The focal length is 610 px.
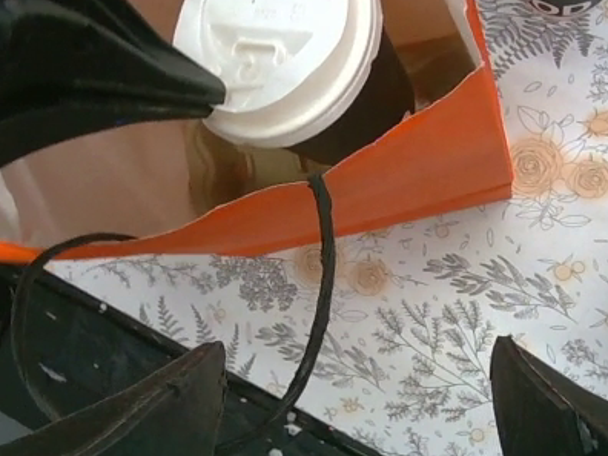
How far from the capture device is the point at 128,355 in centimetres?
52.0

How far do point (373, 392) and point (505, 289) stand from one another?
4.83 inches

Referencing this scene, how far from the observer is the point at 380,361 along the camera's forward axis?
43.9 centimetres

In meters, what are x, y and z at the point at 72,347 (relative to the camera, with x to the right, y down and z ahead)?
(-0.201, 0.105, 0.539)

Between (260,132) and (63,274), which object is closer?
(260,132)

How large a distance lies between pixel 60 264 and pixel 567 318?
0.423 m

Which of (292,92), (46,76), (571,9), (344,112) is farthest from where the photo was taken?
(571,9)

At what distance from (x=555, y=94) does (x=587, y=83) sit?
0.022 meters

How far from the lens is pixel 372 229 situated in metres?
0.441

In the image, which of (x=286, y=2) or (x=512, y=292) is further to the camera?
(x=512, y=292)

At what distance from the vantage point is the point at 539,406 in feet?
0.339

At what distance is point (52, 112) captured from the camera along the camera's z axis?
0.182m

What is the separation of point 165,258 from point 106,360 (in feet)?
0.339

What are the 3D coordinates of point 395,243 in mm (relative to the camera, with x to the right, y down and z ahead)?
(68, 12, 446)

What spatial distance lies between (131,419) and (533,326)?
0.364 meters

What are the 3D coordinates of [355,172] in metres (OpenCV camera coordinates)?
(0.024, -0.025, 0.283)

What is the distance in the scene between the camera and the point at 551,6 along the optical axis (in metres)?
0.398

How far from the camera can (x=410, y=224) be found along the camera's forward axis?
17.44 inches

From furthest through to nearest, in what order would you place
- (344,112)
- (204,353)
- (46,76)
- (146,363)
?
(146,363), (344,112), (46,76), (204,353)

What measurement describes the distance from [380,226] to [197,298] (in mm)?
167

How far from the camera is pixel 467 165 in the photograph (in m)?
0.310

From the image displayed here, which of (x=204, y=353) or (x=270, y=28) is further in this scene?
(x=270, y=28)

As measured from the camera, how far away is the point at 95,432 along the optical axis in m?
0.089
